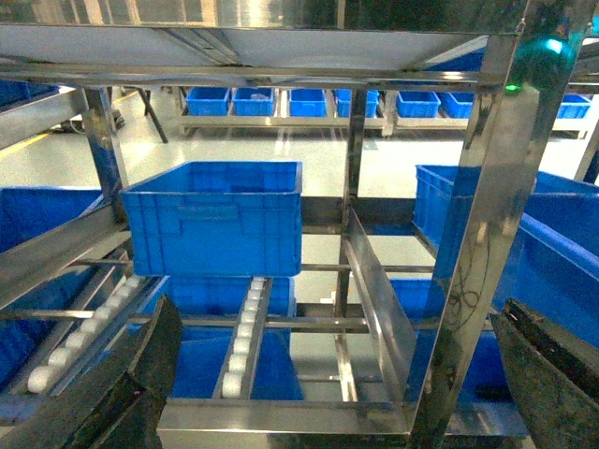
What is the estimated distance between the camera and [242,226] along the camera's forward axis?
67.3cm

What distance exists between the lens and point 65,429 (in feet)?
0.212

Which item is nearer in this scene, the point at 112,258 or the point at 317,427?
the point at 317,427

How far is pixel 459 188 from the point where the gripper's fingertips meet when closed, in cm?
20.5

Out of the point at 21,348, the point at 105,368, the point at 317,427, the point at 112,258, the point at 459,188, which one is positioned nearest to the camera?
the point at 105,368

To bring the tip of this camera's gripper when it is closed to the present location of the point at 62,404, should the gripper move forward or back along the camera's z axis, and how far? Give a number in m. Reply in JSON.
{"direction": "back", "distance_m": 0.031}

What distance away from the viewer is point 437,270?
1.031ft

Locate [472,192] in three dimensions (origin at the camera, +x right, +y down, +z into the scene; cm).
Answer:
(11.3, -2.8, 25.8)

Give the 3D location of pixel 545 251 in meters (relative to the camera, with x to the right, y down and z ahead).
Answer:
(0.304, 0.024, 0.478)

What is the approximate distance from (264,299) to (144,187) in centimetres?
34.3

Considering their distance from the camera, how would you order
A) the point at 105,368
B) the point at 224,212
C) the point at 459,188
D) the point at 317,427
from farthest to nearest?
the point at 224,212 → the point at 317,427 → the point at 459,188 → the point at 105,368

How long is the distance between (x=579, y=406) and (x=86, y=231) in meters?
1.050

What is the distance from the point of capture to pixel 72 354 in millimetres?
509

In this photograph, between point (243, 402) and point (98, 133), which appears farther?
point (98, 133)

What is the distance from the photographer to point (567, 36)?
207mm

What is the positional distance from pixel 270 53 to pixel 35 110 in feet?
2.203

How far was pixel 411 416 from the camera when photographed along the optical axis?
391mm

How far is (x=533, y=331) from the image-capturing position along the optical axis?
85mm

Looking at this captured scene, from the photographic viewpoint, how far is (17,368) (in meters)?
0.803

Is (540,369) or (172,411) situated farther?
(172,411)

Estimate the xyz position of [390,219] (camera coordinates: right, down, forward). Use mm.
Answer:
(246, -39, 1105)

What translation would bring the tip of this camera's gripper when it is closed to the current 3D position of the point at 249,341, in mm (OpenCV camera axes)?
(-90, 134, 441)

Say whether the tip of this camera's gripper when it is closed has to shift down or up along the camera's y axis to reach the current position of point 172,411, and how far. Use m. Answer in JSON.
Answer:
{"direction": "down", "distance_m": 0.177}

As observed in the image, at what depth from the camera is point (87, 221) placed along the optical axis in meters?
0.941

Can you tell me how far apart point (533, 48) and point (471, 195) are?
0.093m

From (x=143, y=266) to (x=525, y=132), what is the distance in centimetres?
64.9

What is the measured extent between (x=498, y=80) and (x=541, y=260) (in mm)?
347
